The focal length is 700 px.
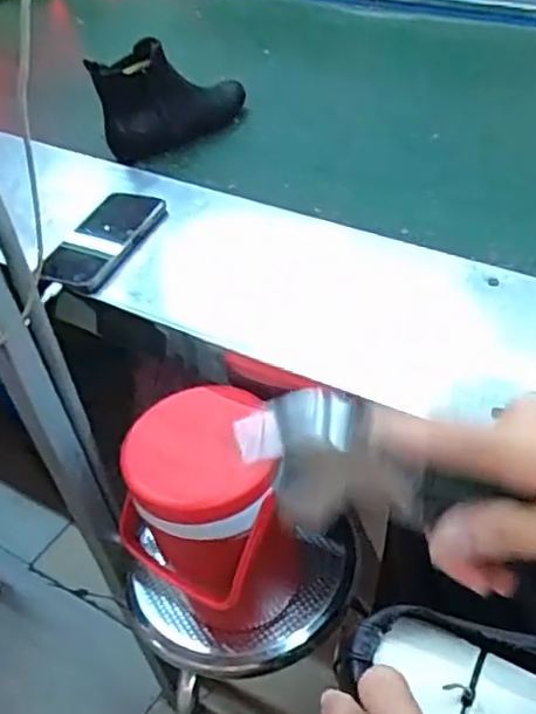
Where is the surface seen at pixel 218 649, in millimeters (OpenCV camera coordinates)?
(-54, 320, 746)

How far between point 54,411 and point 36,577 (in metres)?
0.856

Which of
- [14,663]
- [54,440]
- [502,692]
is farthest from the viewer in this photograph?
[14,663]

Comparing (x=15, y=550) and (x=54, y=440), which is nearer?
(x=54, y=440)

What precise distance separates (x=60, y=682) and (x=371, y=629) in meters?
1.110

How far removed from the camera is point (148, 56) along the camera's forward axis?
0.964 metres

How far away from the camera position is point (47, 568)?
1.424m

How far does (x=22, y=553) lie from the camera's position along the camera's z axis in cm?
146.0

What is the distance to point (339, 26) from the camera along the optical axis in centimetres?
134.4

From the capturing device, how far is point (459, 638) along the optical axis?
31.6cm

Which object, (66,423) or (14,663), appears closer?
(66,423)

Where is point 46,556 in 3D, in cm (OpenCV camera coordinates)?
(-45.7, 41.5, 144.8)

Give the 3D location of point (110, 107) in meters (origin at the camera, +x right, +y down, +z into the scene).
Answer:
(-0.207, -0.329, 0.972)

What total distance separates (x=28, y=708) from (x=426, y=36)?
4.590ft

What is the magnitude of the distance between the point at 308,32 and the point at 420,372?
2.841 ft

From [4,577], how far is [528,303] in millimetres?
1169

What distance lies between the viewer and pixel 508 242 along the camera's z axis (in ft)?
2.563

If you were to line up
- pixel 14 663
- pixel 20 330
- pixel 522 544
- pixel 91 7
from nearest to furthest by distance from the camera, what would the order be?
1. pixel 522 544
2. pixel 20 330
3. pixel 14 663
4. pixel 91 7

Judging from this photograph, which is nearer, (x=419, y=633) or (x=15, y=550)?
(x=419, y=633)

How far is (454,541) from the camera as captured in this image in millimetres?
254

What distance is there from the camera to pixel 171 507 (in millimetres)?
592

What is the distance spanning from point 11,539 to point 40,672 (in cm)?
33.2

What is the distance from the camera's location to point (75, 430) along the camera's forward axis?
28.13 inches
